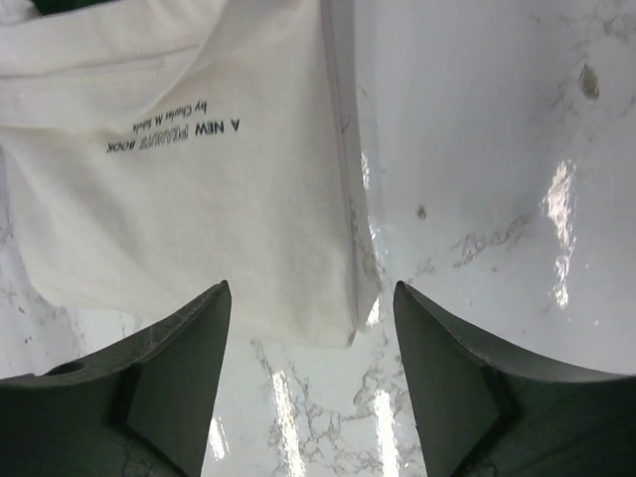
Between pixel (x=231, y=334) and pixel (x=128, y=79), the more distant from the lens is pixel (x=231, y=334).
In camera coordinates, pixel (x=262, y=239) has a depth of 18.9 cm.
Measured from the camera, pixel (x=363, y=182) is 19.3 cm away.
The camera depth at pixel (x=600, y=221) is 15.4 cm.
Taking depth into account, pixel (x=600, y=221) and pixel (x=128, y=79) are 22.7 cm apart.
Pixel (x=79, y=71) has a depth from the camera of 20.7 cm.
In camera coordinates, pixel (x=127, y=181) has a depth of 21.3 cm.
